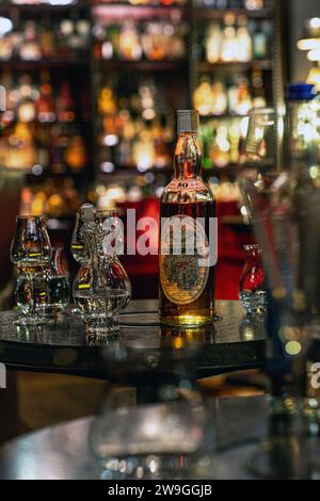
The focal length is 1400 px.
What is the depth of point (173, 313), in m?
1.90
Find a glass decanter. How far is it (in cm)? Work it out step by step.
Location: (101, 275)
Edges: (93, 207), (102, 335)
Apparent size = sqrt((102 - 93)**2 + (335 - 207)**2) = 128 px
True size ~ 17.2 cm
Depth = focal length * true size / apparent size = 1400 * 17.2 / 128 = 188.1 cm
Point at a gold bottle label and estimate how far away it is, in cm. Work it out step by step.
Location: (182, 259)
Edges: (181, 215), (184, 304)
Apparent size = sqrt((184 - 181)**2 + (304 - 215)**2) = 89 px
True size ~ 11.9 cm
Depth = focal length * true size / apparent size = 1400 * 11.9 / 89 = 187.2 cm
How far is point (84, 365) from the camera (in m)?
1.72
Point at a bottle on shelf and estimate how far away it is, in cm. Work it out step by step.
Location: (185, 212)
Edges: (185, 323), (187, 110)
Apparent size = sqrt((187 - 185)**2 + (323 - 110)**2) = 213 px
True size ~ 28.9 cm
Depth = focal length * true size / apparent size = 1400 * 28.9 / 213 = 190.0 cm
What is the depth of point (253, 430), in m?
1.33
